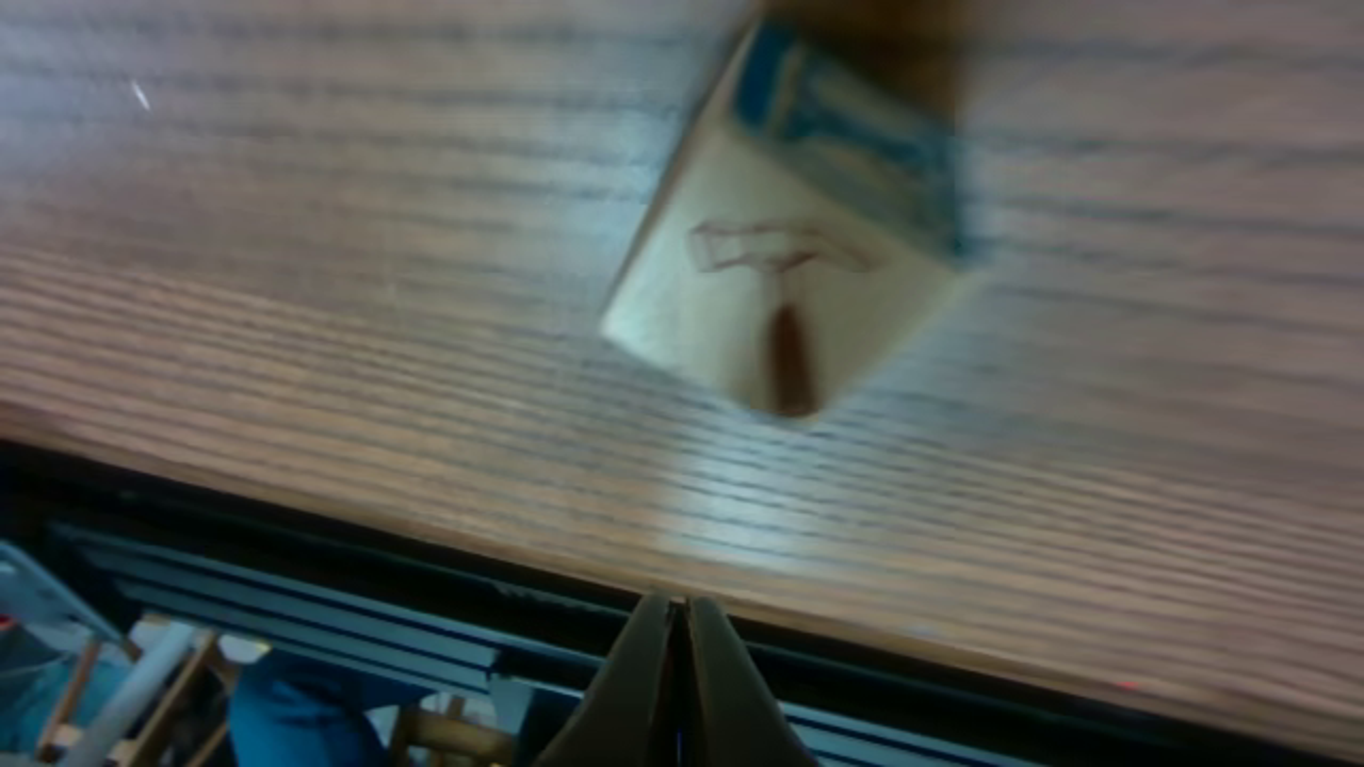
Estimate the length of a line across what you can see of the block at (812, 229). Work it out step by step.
Real size: about 4.0 cm
Edges: (720, 392), (889, 96)
Apparent size = sqrt((889 - 720)^2 + (392 - 96)^2) = 341 px
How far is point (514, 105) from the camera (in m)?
0.095
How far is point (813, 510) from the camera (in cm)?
14.5
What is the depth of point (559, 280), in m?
0.116
